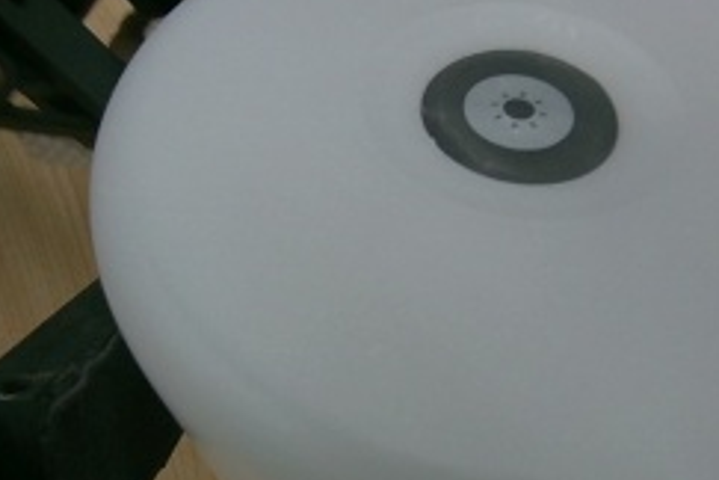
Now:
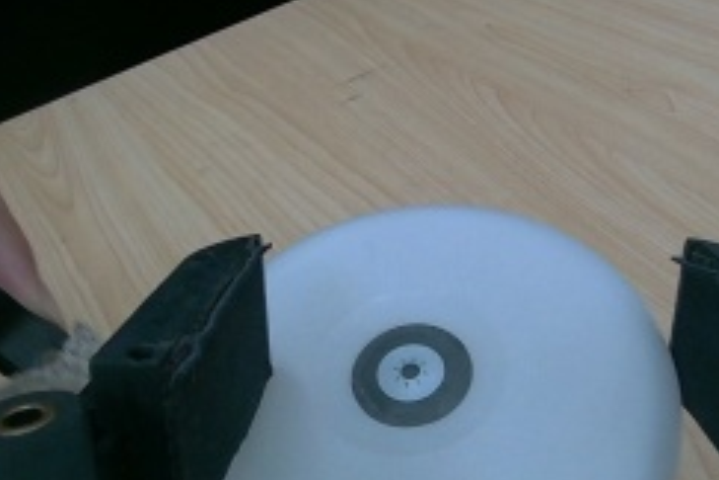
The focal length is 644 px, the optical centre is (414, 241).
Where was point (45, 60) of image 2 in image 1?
out of view
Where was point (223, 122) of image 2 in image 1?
out of view
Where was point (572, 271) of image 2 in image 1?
out of view
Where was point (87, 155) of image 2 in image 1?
out of view
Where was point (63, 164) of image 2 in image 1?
out of view
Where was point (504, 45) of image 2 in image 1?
out of view
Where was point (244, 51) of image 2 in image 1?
out of view
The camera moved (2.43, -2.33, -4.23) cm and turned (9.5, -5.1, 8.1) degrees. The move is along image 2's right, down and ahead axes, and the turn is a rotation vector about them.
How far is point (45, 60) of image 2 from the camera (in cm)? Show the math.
Match in image 1: out of view, so can't triangulate
Depth by eye ≈ 62.5 cm
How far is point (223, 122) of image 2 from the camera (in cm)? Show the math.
Match in image 1: out of view, so can't triangulate
Depth by eye ≈ 40.1 cm
